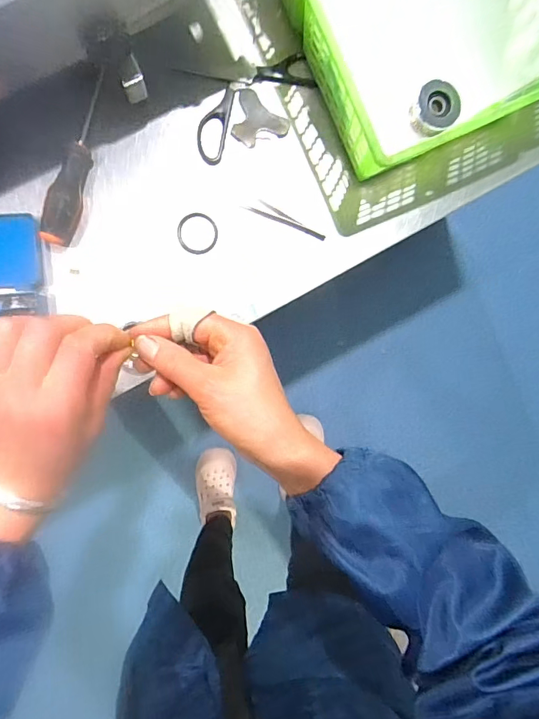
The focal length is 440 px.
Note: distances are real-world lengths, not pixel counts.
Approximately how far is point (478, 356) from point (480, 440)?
26.8 cm

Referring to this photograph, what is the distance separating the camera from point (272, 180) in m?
0.467

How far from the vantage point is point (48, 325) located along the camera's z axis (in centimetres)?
25.5

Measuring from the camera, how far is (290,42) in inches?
18.25

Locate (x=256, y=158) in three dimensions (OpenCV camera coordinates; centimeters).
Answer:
(-1.3, -21.2, 46.3)

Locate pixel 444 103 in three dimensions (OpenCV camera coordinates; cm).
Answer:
(17.9, -26.3, 45.0)

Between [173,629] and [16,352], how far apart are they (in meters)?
0.450

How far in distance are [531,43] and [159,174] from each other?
1.263 feet

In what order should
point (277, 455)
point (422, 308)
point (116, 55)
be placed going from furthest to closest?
point (422, 308) → point (116, 55) → point (277, 455)

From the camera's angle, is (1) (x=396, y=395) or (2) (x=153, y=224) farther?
(1) (x=396, y=395)

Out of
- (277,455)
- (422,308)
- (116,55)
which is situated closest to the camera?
(277,455)

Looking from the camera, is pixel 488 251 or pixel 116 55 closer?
pixel 116 55

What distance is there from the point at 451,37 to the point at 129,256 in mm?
410

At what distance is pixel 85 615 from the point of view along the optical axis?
3.829ft

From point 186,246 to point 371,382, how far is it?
2.903ft

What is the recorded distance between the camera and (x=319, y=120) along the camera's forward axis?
0.472 m

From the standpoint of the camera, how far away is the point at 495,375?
1.245m

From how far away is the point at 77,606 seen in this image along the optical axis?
116.5cm

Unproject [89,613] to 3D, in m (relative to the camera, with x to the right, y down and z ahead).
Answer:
(-0.481, 0.679, 1.171)

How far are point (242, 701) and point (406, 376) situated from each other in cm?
98.5

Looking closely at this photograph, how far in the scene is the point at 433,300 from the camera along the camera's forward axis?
1.229 m

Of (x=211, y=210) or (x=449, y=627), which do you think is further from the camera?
(x=211, y=210)

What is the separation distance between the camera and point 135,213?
1.493 feet
